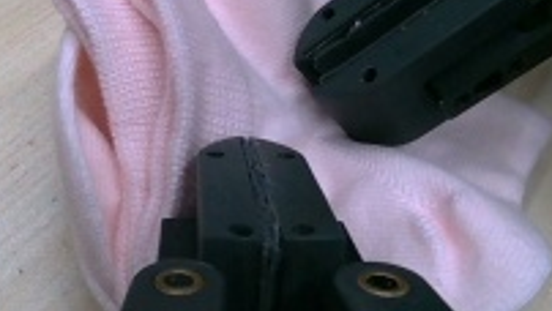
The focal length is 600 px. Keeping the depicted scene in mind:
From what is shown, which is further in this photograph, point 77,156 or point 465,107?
point 465,107

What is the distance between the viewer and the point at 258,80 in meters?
0.11

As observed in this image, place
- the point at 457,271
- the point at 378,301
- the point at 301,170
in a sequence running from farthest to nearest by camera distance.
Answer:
the point at 457,271 → the point at 301,170 → the point at 378,301

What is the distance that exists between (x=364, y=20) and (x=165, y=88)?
45 millimetres

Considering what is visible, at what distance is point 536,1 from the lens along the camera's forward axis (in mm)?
107

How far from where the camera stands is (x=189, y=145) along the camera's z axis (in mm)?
93

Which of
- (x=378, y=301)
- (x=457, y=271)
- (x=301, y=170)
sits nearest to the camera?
(x=378, y=301)

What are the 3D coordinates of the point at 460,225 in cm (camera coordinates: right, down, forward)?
(3.1, 1.2, 10.6)

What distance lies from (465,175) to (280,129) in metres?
0.04

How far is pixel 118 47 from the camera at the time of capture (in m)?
0.09

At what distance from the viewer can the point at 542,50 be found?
0.359 ft

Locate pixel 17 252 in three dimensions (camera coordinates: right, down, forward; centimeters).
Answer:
(-4.9, 1.8, 10.6)

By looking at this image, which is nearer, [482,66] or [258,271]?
[258,271]

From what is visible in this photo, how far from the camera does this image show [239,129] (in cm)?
10.2

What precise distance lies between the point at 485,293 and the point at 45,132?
0.297ft

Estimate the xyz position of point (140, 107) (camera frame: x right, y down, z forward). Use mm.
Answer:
(-22, -8, 93)

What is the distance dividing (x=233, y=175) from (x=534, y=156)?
96 millimetres

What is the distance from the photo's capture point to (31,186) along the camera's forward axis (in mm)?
114

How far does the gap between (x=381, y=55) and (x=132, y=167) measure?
0.05 meters

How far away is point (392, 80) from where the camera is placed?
0.11m

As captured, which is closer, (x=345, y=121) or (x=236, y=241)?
(x=236, y=241)

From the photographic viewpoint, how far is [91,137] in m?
0.09
